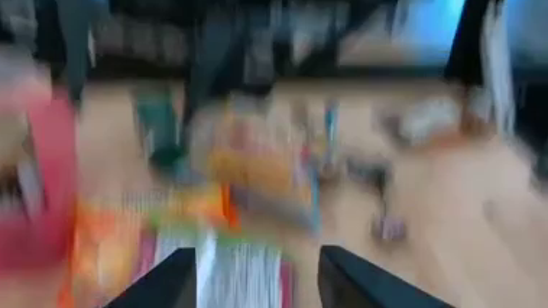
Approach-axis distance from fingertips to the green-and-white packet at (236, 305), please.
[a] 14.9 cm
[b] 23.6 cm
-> [a]
